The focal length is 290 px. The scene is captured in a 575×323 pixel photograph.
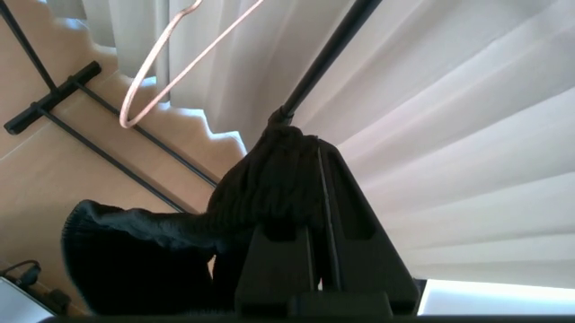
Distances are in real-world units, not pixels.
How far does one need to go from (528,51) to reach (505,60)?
0.104 feet

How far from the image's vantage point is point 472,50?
48.8cm

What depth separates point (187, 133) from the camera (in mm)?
1186

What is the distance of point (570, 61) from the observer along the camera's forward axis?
1.387ft

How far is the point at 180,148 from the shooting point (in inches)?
45.52

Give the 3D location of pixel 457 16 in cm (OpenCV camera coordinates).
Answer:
(27.7, -23.6, 46.0)

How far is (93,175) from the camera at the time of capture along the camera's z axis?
1020 millimetres

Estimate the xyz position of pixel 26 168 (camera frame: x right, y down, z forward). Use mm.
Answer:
(-863, 17, 954)

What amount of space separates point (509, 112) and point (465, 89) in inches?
3.45

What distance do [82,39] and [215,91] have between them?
60.6 cm

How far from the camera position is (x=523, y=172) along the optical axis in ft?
1.999

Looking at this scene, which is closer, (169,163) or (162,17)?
(162,17)

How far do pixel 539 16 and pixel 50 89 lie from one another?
52.86 inches

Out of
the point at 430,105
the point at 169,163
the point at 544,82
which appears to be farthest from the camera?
the point at 169,163

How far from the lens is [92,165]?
1028 millimetres

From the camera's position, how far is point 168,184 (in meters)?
1.099

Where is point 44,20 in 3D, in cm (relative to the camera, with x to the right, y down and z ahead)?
(-93.9, -55.8, 111.4)

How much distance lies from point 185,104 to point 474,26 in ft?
3.382

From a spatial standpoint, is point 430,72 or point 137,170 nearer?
point 430,72

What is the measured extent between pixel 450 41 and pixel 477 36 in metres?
0.041

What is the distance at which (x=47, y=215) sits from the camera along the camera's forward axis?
93.5cm

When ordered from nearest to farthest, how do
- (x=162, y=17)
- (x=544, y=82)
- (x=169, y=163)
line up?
(x=544, y=82), (x=162, y=17), (x=169, y=163)

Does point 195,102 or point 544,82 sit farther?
point 195,102
